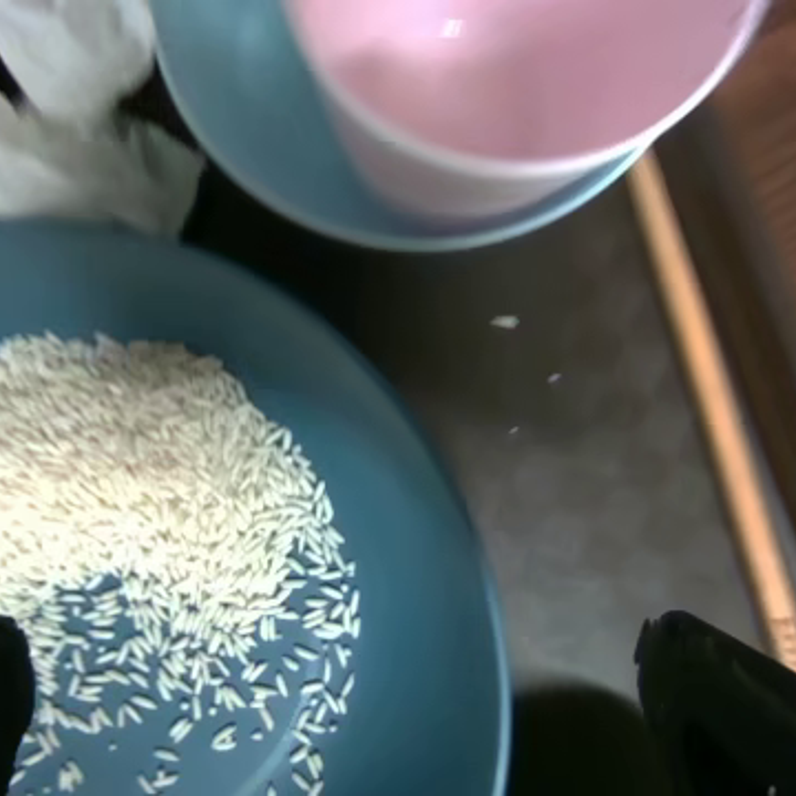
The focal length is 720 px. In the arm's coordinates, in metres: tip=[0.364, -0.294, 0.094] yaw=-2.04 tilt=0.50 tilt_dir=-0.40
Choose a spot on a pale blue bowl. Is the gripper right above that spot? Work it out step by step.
Pale blue bowl: pixel (239, 78)
Where the gripper would land: (339, 546)
Offset right in the image ≈ -0.022 m
Offset up in the image ≈ 0.108 m
Image right, in the arm's axes = (cos(yaw), sin(yaw)) = (cos(-2.04), sin(-2.04)) = (-0.452, -0.892)
Image up, in the arm's axes = (-sin(yaw), cos(yaw)) = (0.892, -0.452)
Move = offset right × image right + offset up × image up = -0.022 × (-0.452, -0.892) + 0.108 × (0.892, -0.452) = (0.106, -0.029) m
Target = tip + move = (0.364, -0.294) + (0.106, -0.029) = (0.470, -0.323) m
Length of the move = √(0.106² + (-0.029)²) = 0.110 m
Lined up (within 0.02 m)? 0.110 ≥ 0.02, so no
